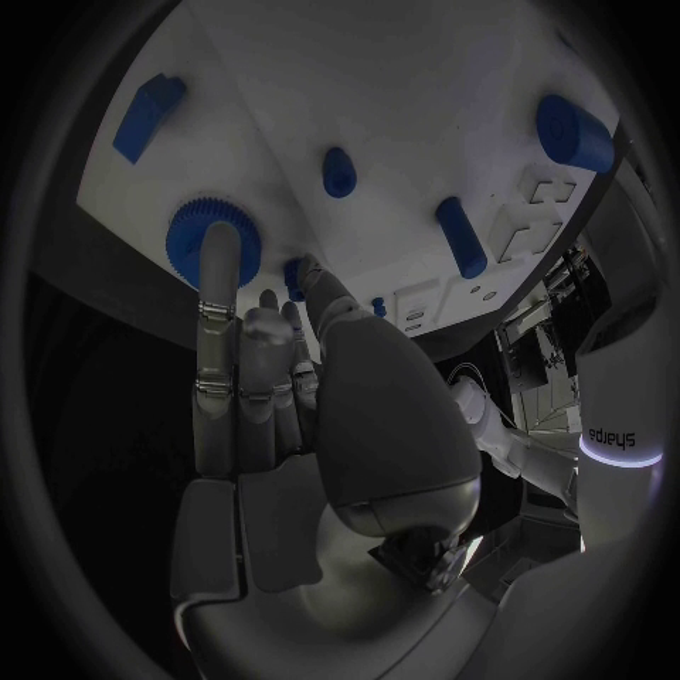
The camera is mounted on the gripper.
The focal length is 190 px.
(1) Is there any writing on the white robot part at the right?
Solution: Yes, there is a dark word printed on it, which appears upside down.
(2) Quick one: depth of the point at pixel (189, 235)?
Solution: 8.1 cm
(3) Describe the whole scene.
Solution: A grey robotic hand reaches over a pale work surface in dim light, with its fingers close to some blue parts. Other blue pieces are spread out across the surface, and a white robot arm can be seen on the right. The view is a wide, rounded one with dark edges.
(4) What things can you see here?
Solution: Robot hand, blue gear, blue cylinders, other blue parts, pale work surface, robot arm.
(5) how far is the spot at (177, 326) from the point at pixel (189, 235) in real life
Solution: 15.6 cm
